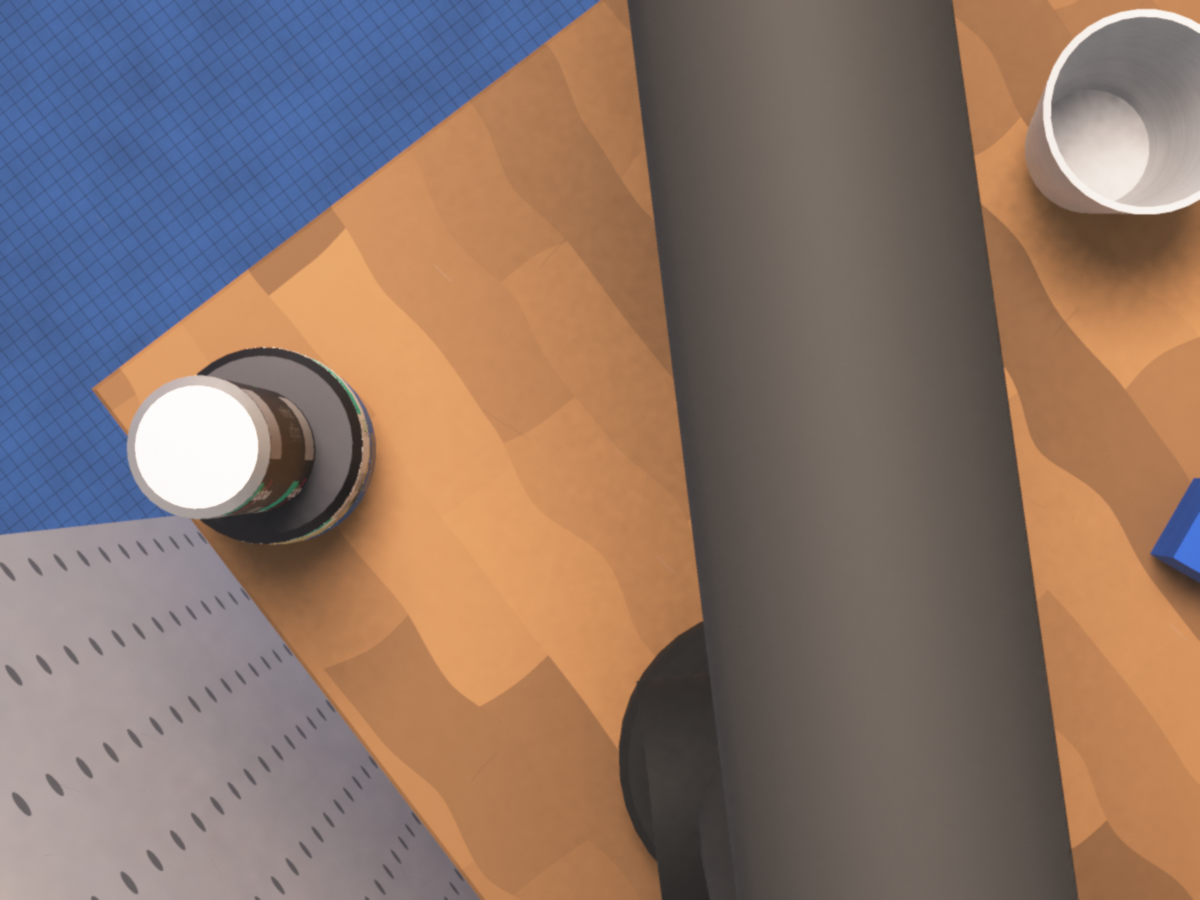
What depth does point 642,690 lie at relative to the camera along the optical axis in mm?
861

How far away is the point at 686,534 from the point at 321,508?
175mm

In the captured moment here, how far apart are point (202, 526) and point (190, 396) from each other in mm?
214

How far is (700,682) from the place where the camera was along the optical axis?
0.86 metres

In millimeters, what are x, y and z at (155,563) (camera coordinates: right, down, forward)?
(-327, 84, 1583)

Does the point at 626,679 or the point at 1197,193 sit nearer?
the point at 1197,193

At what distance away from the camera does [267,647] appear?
5.723 ft

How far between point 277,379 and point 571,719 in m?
0.21

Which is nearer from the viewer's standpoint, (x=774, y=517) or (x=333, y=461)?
(x=774, y=517)

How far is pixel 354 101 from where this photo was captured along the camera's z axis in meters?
1.93

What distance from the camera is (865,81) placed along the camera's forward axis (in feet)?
1.61

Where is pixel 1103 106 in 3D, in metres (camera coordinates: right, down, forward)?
(0.232, -0.158, 0.991)

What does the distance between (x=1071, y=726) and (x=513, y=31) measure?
1.10 metres

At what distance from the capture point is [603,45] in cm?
99.5

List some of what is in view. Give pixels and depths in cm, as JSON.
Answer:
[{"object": "cup", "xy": [1121, 118], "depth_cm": 99.1}]

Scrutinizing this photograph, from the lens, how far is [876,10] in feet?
1.63

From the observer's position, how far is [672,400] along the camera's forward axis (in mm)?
994

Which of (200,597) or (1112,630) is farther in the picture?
(200,597)
